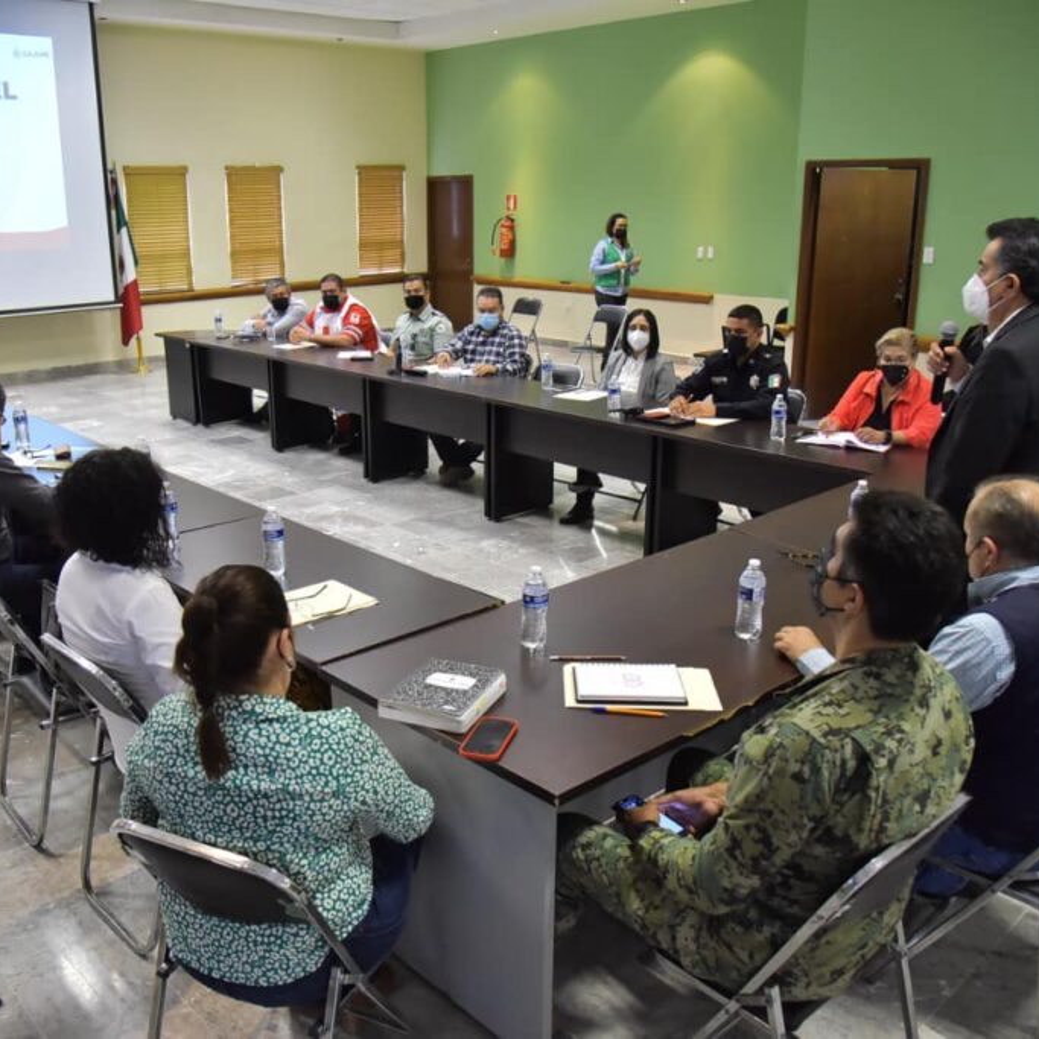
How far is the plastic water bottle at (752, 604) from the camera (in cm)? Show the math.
Edge pixels: (754, 558), (747, 640)
Actual span across the line of sight ≈ 20.5 cm
Apparent span = √((754 - 747)² + (640 - 558)²) = 82 px
Focal length ≈ 1030 px
Depth = focal length × actual span / apparent span = 1030 × 20.5 / 82 = 257.5 cm
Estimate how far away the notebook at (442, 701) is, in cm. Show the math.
Edge pixels: (378, 714), (506, 678)
Actual span across the line of sight ≈ 27.8 cm
Apparent span = √((506 - 378)² + (714 - 678)²) = 133 px
Depth = focal length × actual span / apparent span = 1030 × 27.8 / 133 = 215.3 cm
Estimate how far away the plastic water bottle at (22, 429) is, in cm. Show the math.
Edge pixels: (16, 398), (24, 454)
Actual span across the line of sight ≈ 25.4 cm
Apparent span = √((24 - 16)² + (454 - 398)²) = 57 px
Depth = focal length × actual span / apparent span = 1030 × 25.4 / 57 = 459.0 cm
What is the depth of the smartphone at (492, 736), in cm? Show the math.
Edge pixels: (503, 716), (474, 761)
Actual span across the line of sight ≈ 10.4 cm
Apparent span = √((503 - 474)² + (761 - 716)²) = 54 px
Depth = focal length × actual span / apparent span = 1030 × 10.4 / 54 = 198.4 cm
